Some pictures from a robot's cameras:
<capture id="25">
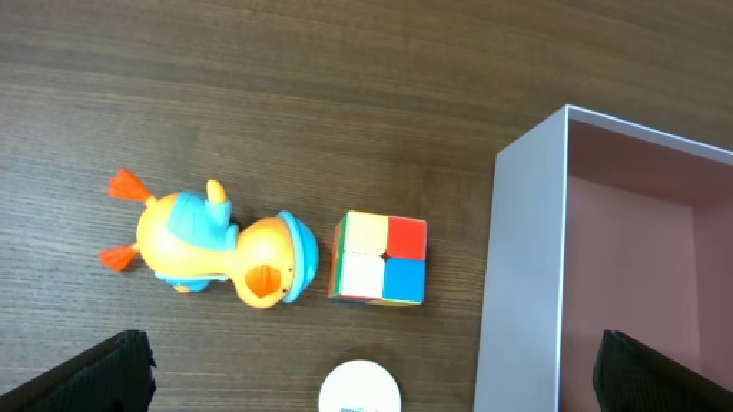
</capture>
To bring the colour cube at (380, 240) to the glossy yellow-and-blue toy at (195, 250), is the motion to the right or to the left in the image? Left
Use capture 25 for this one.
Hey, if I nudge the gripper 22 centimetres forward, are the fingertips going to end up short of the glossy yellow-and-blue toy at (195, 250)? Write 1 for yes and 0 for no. 0
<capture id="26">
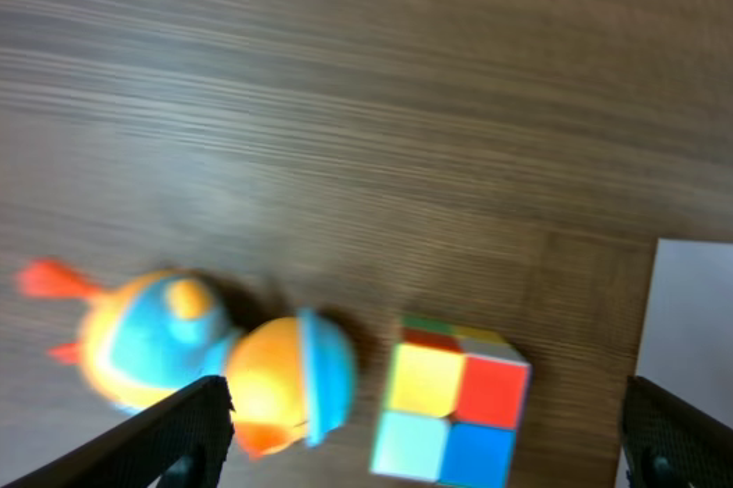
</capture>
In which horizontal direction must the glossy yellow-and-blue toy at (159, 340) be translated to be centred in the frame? Right
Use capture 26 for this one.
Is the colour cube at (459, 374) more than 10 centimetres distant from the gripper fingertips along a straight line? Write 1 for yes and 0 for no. 0
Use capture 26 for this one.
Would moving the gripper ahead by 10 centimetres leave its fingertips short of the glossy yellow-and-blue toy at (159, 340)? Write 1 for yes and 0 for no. 0
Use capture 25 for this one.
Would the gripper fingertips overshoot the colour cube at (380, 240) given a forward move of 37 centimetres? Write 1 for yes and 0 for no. 1
